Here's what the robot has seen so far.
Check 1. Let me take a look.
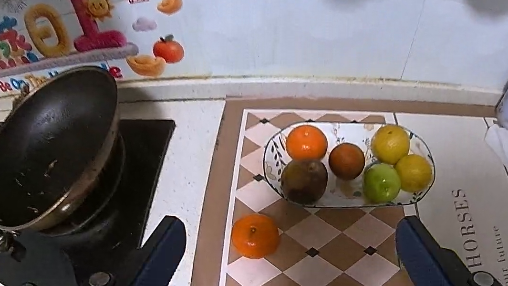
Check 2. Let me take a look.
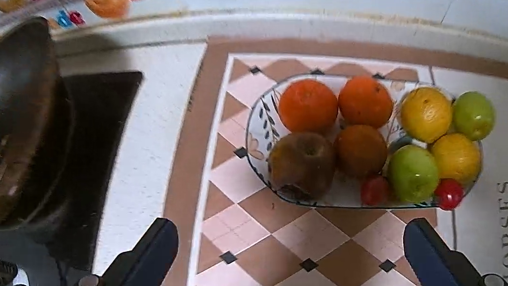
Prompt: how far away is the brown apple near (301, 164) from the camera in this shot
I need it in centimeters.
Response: 25.8

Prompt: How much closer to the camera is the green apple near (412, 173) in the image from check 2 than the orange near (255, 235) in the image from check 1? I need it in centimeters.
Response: 9.9

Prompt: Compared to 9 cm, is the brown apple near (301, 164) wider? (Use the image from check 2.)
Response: no

